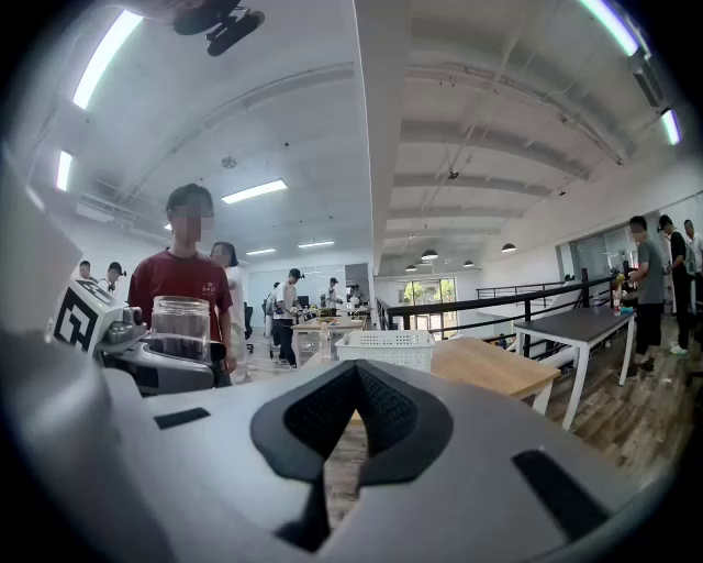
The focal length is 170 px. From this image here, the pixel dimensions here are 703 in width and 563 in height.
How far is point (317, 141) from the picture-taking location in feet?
7.257

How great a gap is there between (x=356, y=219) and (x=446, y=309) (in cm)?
434.1

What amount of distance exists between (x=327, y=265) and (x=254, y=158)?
12.608 ft

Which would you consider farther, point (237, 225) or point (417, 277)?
point (417, 277)

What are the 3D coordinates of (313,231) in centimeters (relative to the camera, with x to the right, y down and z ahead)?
(-147.5, -171.0, 561.7)

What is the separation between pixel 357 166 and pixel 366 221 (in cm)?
237.6

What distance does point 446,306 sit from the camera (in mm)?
1375

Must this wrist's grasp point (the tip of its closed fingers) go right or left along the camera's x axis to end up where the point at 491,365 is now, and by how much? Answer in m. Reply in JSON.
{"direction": "right", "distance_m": 0.671}

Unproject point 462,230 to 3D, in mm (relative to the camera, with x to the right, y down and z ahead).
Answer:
(3977, -1852, 5434)

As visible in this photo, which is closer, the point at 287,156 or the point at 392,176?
the point at 392,176

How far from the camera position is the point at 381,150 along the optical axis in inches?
39.51

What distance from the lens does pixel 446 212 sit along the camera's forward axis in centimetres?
452.3

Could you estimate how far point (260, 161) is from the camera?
2391 millimetres

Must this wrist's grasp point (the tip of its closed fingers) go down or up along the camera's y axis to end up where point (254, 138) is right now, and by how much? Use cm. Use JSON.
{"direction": "up", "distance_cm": 227.3}

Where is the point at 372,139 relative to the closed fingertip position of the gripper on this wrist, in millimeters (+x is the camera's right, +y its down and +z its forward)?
(120, -981, 794)

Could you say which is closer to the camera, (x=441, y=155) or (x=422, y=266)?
(x=441, y=155)

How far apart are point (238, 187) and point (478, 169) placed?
207.57 inches

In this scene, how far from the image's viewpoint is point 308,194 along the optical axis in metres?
3.617

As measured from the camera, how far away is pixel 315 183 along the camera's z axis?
3263mm

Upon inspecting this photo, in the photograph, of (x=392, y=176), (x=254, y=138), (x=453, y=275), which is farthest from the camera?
(x=453, y=275)

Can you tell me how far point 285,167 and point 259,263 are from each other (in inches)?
158.83

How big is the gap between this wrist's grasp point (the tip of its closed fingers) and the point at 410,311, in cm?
138.6

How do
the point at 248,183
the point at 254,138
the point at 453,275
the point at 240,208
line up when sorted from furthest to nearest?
the point at 453,275 → the point at 240,208 → the point at 248,183 → the point at 254,138

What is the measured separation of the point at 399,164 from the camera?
2887 mm

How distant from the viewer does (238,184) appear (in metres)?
2.836

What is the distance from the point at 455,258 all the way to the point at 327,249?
485.0cm

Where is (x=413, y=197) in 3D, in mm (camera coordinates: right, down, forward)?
(1524, -2186, 4006)
